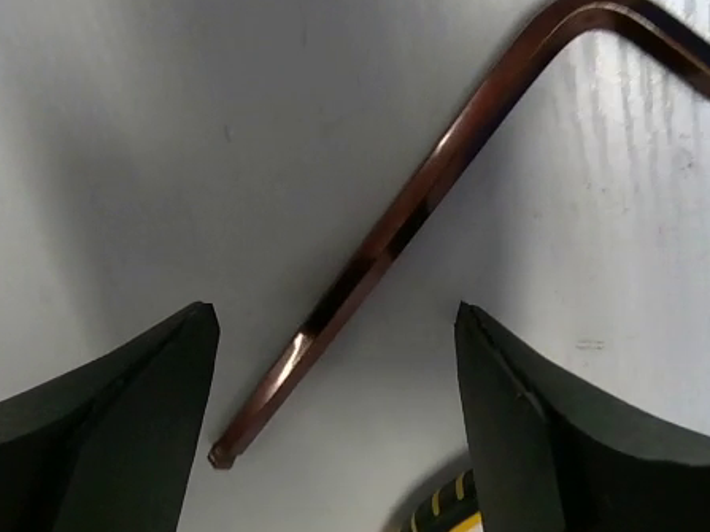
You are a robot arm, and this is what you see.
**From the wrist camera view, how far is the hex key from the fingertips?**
approximately 8.6 centimeters

